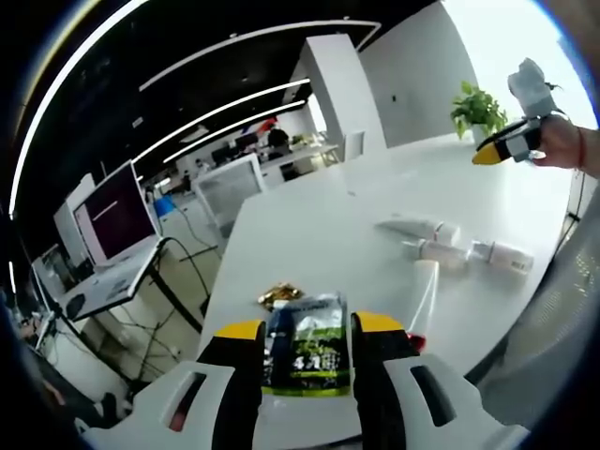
sensor-to-green-and-black sachet located at (306, 345) distance:
22.0 cm
sensor-to-spot at pixel (401, 220) distance:
37.1 cm
sensor-to-spot at pixel (466, 234) distance:
27.8 cm
